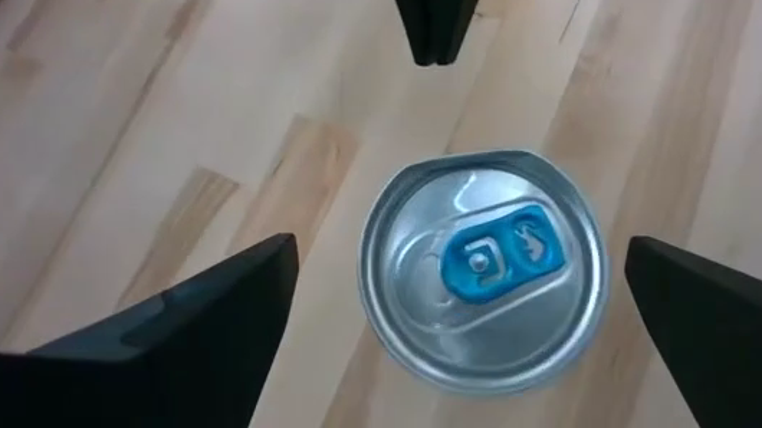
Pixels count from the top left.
Would you mind estimating how wide the canned beverage is?
A. 3.4 inches B. 2.1 inches
B. 2.1 inches
I'd like the distance from the camera to the canned beverage.
A. 3.9 inches B. 2.5 inches
A. 3.9 inches
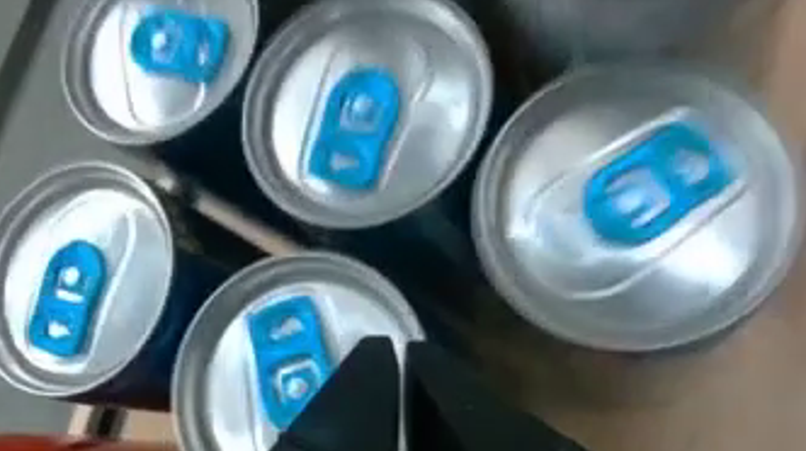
Would you mind estimating how wide the can seen at [642, 183] is?
A. 2.1 inches B. 8.2 inches C. 4.1 inches D. 16.3 inches
A. 2.1 inches
I'd like the distance from the camera to the can seen at [642, 183].
A. 7.6 inches B. 5.2 inches
B. 5.2 inches
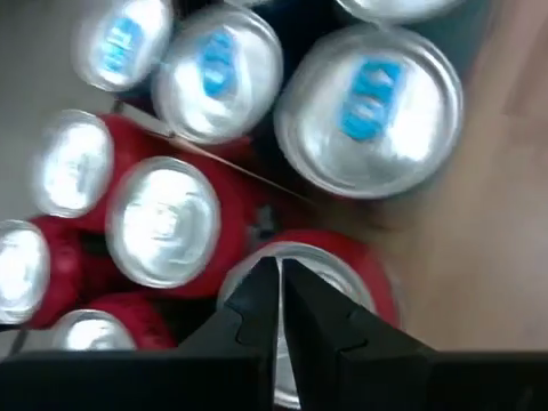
I'd like the distance from the camera to the red Coca-Cola can seen at [119, 323].
A. 13.3 inches B. 6.3 inches
B. 6.3 inches
